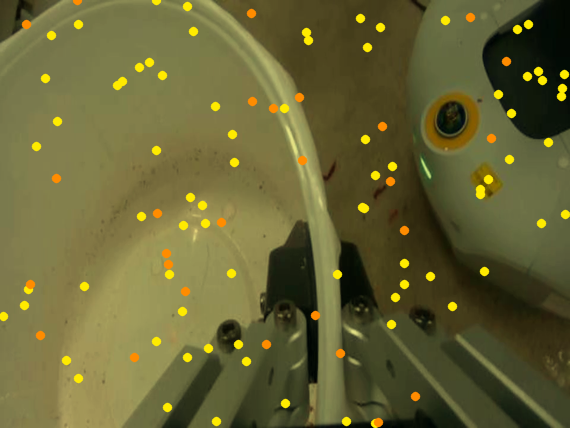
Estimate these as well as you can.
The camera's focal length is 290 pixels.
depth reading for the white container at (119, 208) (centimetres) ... 20.7
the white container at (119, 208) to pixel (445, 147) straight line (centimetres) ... 51.3
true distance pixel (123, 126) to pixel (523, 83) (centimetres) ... 58.0
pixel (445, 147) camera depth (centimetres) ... 51.5
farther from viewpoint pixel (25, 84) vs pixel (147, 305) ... pixel (147, 305)
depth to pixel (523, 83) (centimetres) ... 47.1
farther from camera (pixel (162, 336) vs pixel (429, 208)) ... pixel (429, 208)
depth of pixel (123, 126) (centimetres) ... 18.5
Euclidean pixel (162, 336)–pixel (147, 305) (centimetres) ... 2.1
